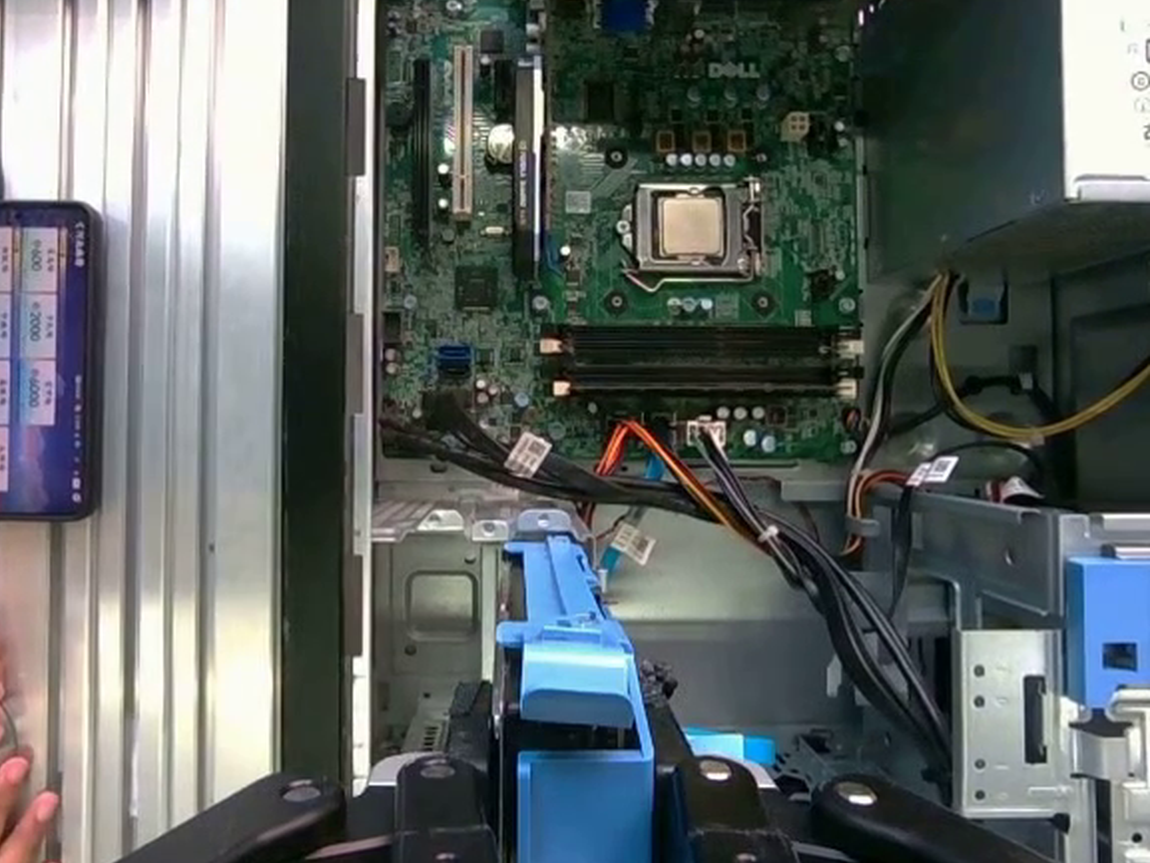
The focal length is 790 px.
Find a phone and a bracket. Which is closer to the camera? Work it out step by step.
Phone: pixel (20, 363), depth ≈ 40.6 cm
Bracket: pixel (573, 684), depth ≈ 11.4 cm
Depths: 11.4 < 40.6
Closer: bracket
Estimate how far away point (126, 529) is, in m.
0.42
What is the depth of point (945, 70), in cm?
33.7
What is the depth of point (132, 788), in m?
0.42
